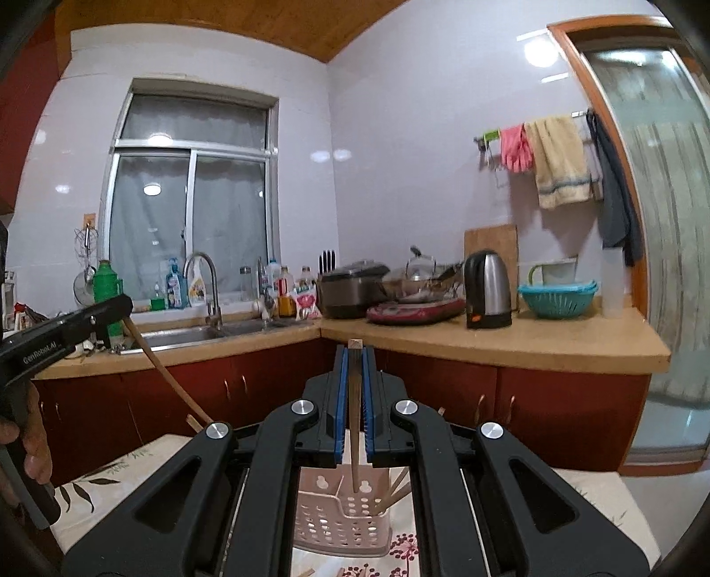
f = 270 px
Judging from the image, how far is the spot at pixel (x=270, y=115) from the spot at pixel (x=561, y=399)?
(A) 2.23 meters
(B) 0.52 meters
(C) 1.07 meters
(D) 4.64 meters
(A) 2.23 meters
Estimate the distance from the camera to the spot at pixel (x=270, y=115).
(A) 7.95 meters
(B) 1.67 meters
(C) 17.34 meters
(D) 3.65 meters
(B) 1.67 meters
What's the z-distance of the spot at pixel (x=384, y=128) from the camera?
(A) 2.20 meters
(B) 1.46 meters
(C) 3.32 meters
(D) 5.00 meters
(B) 1.46 meters
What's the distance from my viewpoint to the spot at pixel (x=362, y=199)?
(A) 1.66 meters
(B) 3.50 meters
(A) 1.66 meters
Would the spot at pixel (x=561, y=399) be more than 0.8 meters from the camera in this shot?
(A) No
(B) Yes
(A) No
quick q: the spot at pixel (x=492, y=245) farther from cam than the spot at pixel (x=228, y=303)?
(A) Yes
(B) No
(B) No
